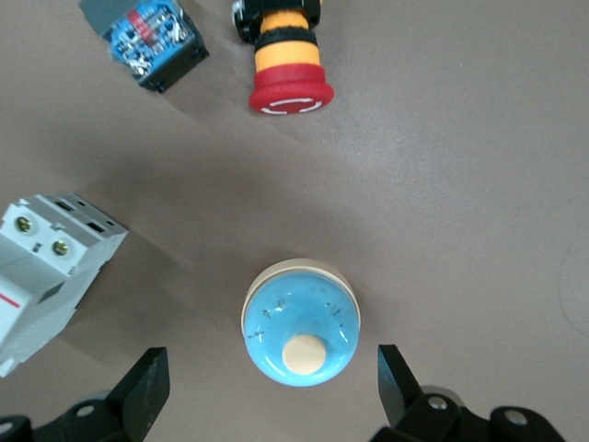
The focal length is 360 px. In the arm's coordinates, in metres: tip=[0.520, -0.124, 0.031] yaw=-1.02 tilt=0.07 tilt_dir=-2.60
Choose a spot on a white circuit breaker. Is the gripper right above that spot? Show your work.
White circuit breaker: pixel (46, 267)
Going straight down, the gripper lands at: (273, 350)
Gap right in the picture ≈ -0.092 m
Gap up in the picture ≈ 0.045 m
Picture right, in the arm's axes = (cos(yaw), sin(yaw)) = (cos(-1.02), sin(-1.02)) = (0.523, -0.852)
Picture up, in the arm's axes = (-sin(yaw), cos(yaw)) = (0.852, 0.523)
Move = gap right * picture right + gap up * picture up = -0.092 * (0.523, -0.852) + 0.045 * (0.852, 0.523) = (-0.010, 0.102) m
Target = tip + move = (0.520, -0.124) + (-0.010, 0.102) = (0.510, -0.022) m
Length of the move = sqrt((-0.010)^2 + 0.102^2) = 0.102 m
Lined up (within 0.02 m)? 0.102 >= 0.02, so no
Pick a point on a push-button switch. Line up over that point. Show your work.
Push-button switch: pixel (146, 42)
Going straight down, the gripper lands at: (273, 350)
Gap right in the picture ≈ -0.049 m
Gap up in the picture ≈ 0.136 m
Picture right, in the arm's axes = (cos(yaw), sin(yaw)) = (cos(-1.02), sin(-1.02)) = (0.523, -0.852)
Picture up, in the arm's axes = (-sin(yaw), cos(yaw)) = (0.852, 0.523)
Move = gap right * picture right + gap up * picture up = -0.049 * (0.523, -0.852) + 0.136 * (0.852, 0.523) = (0.090, 0.113) m
Target = tip + move = (0.520, -0.124) + (0.090, 0.113) = (0.610, -0.011) m
Length of the move = sqrt(0.090^2 + 0.113^2) = 0.144 m
Already lined up (within 0.02 m)? 0.144 >= 0.02, so no
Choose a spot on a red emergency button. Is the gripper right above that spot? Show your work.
Red emergency button: pixel (286, 63)
Going straight down, the gripper lands at: (273, 350)
Gap right in the picture ≈ 0.008 m
Gap up in the picture ≈ 0.126 m
Picture right, in the arm's axes = (cos(yaw), sin(yaw)) = (cos(-1.02), sin(-1.02)) = (0.523, -0.852)
Picture up, in the arm's axes = (-sin(yaw), cos(yaw)) = (0.852, 0.523)
Move = gap right * picture right + gap up * picture up = 0.008 * (0.523, -0.852) + 0.126 * (0.852, 0.523) = (0.112, 0.059) m
Target = tip + move = (0.520, -0.124) + (0.112, 0.059) = (0.632, -0.065) m
Length of the move = sqrt(0.112^2 + 0.059^2) = 0.127 m
Lined up (within 0.02 m)? 0.127 >= 0.02, so no
